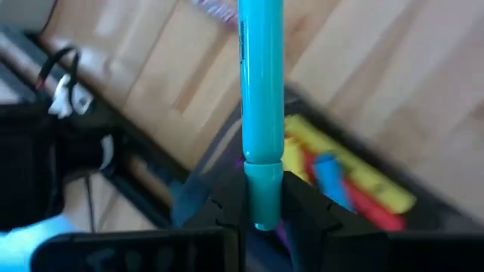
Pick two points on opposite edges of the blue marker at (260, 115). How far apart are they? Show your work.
Physical span: about 1.4 cm
Opposite edges: (242, 115), (283, 115)
Span in pixels = 283 - 242 = 41 px
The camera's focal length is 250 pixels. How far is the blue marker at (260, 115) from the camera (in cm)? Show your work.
Distance = focal length * physical span / span in pixels = 250 * 1.4 / 41 = 8.5 cm
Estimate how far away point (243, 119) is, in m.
0.089
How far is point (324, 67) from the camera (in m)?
0.215
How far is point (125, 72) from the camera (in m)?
0.280
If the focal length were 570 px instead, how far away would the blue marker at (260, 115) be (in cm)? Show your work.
Distance = focal length * physical span / span in pixels = 570 * 1.4 / 41 = 19.5 cm
